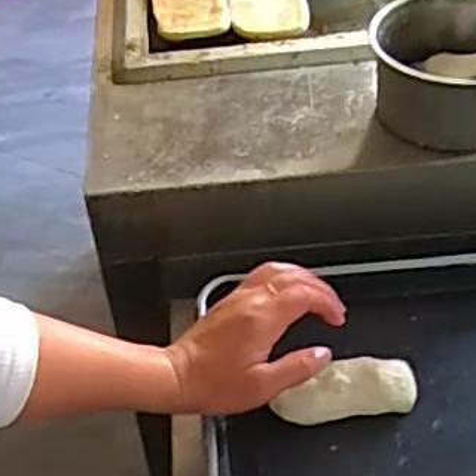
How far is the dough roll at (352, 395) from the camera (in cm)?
56.1
